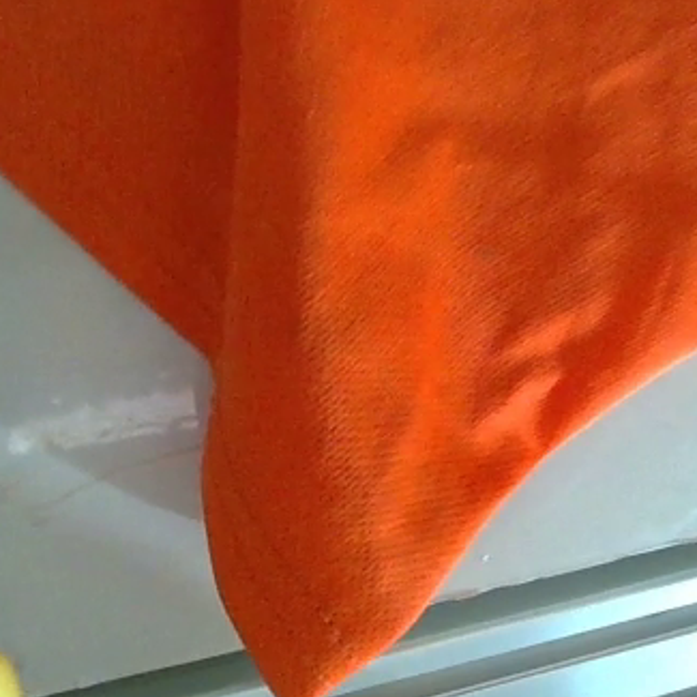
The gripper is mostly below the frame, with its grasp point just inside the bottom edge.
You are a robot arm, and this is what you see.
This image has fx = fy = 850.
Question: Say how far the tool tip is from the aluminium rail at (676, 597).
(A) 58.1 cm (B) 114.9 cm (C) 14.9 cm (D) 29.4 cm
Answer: (C) 14.9 cm

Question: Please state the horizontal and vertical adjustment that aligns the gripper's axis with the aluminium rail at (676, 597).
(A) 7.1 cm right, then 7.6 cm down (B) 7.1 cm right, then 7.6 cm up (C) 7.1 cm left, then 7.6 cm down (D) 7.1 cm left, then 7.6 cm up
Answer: (A) 7.1 cm right, then 7.6 cm down

